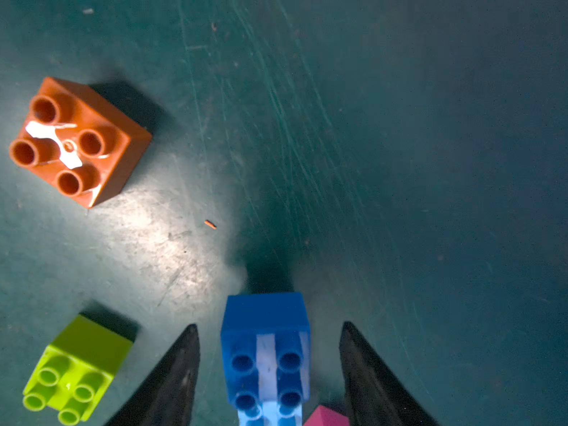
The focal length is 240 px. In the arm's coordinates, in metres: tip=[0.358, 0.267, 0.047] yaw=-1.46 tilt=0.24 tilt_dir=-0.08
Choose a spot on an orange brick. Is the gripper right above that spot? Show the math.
Orange brick: at (75, 143)
Spot straight below the gripper: (275, 351)
Gap right in the image ≈ -0.072 m
Gap up in the image ≈ 0.073 m
Image right, in the arm's axes = (cos(yaw), sin(yaw)) = (cos(-1.46), sin(-1.46)) = (0.111, -0.994)
Image up, in the arm's axes = (-sin(yaw), cos(yaw)) = (0.994, 0.111)
Move = gap right * image right + gap up * image up = -0.072 * (0.111, -0.994) + 0.073 * (0.994, 0.111) = (0.065, 0.080) m
Goal = tip + move = (0.358, 0.267) + (0.065, 0.080) = (0.423, 0.347) m
Distance to move = sqrt(0.065^2 + 0.080^2) = 0.103 m
Lined up (within 0.02 m)? 0.103 >= 0.02, so no
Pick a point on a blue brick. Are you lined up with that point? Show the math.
Blue brick: at (262, 360)
Spot straight below the gripper: (275, 351)
Gap right in the image ≈ -0.006 m
Gap up in the image ≈ 0.002 m
Image right, in the arm's axes = (cos(yaw), sin(yaw)) = (cos(-1.46), sin(-1.46)) = (0.111, -0.994)
Image up, in the arm's axes = (-sin(yaw), cos(yaw)) = (0.994, 0.111)
Move = gap right * image right + gap up * image up = -0.006 * (0.111, -0.994) + 0.002 * (0.994, 0.111) = (0.001, 0.006) m
Goal = tip + move = (0.358, 0.267) + (0.001, 0.006) = (0.359, 0.273) m
Distance to move = sqrt(0.001^2 + 0.006^2) = 0.006 m
Lined up (within 0.02 m)? 0.006 < 0.02, so yes
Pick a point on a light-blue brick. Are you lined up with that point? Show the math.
Light-blue brick: at (271, 416)
Spot straight below the gripper: (275, 351)
Gap right in the image ≈ -0.002 m
Gap up in the image ≈ -0.025 m
Image right, in the arm's axes = (cos(yaw), sin(yaw)) = (cos(-1.46), sin(-1.46)) = (0.111, -0.994)
Image up, in the arm's axes = (-sin(yaw), cos(yaw)) = (0.994, 0.111)
Move = gap right * image right + gap up * image up = -0.002 * (0.111, -0.994) + (-0.025) * (0.994, 0.111) = (-0.025, -0.001) m
Goal = tip + move = (0.358, 0.267) + (-0.025, -0.001) = (0.333, 0.266) m
Distance to move = sqrt((-0.025)^2 + (-0.001)^2) = 0.025 m
Lined up (within 0.02 m)? 0.025 >= 0.02, so no
